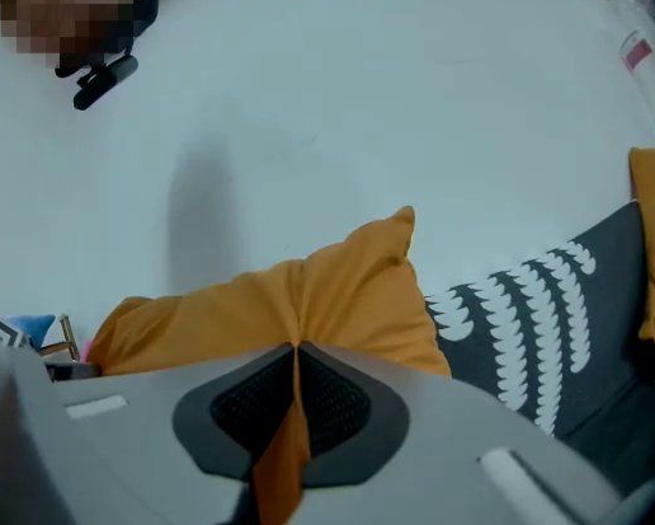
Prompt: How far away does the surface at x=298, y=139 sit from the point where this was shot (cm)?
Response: 28.4 centimetres

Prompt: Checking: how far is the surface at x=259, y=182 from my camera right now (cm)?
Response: 30.4 centimetres

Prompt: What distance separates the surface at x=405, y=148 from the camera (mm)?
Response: 257 millimetres

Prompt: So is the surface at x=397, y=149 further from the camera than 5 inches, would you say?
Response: yes

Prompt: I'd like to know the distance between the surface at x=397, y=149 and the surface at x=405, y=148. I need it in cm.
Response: 1.2 centimetres

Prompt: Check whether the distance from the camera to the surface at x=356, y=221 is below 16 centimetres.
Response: no

